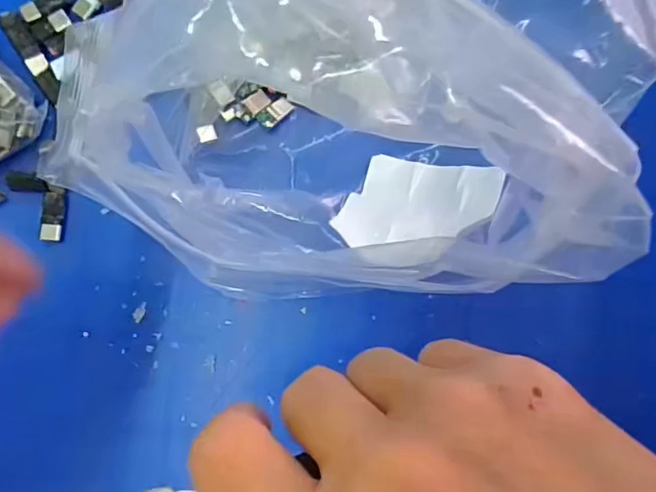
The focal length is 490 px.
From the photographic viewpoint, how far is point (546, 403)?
0.092m

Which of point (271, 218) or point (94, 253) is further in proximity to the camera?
point (94, 253)

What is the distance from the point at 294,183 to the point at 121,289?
85mm

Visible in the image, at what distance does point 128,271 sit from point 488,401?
6.60 inches

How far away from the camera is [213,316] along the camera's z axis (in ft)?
0.696

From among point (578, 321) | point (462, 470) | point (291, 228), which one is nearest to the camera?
point (462, 470)

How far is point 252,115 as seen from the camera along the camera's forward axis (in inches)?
8.50

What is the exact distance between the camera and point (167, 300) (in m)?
0.212

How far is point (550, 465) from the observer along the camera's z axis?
8.4cm

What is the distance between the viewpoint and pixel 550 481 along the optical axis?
0.082m

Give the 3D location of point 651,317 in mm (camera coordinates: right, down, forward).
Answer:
(146, 32, 209)

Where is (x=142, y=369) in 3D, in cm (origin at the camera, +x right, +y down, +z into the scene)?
(-7.7, 5.2, 20.9)

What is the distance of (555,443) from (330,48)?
10.3 cm

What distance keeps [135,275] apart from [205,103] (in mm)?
79

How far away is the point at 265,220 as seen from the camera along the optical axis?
188mm

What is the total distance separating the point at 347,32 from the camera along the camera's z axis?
12.3 centimetres

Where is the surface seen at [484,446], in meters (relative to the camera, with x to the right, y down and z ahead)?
(0.028, 0.036, 0.085)

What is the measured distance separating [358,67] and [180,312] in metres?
0.132

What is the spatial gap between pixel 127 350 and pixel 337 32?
15.4 cm

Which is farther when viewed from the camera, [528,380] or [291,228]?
[291,228]

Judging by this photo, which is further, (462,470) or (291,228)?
(291,228)

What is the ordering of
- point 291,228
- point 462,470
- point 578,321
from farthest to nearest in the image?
point 578,321 → point 291,228 → point 462,470

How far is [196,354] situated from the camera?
0.690 feet
